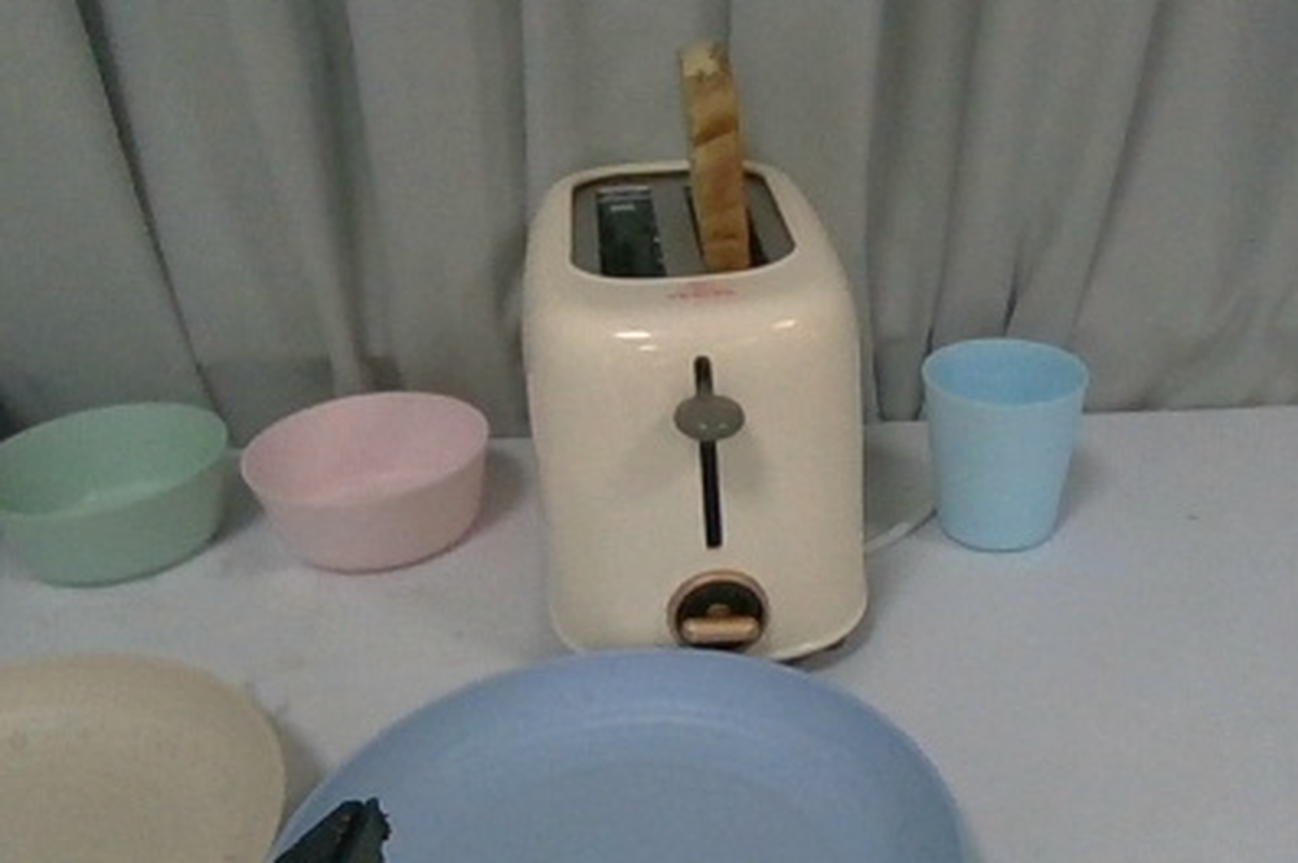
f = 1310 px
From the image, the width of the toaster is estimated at 0.123 m.
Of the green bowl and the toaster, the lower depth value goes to the toaster.
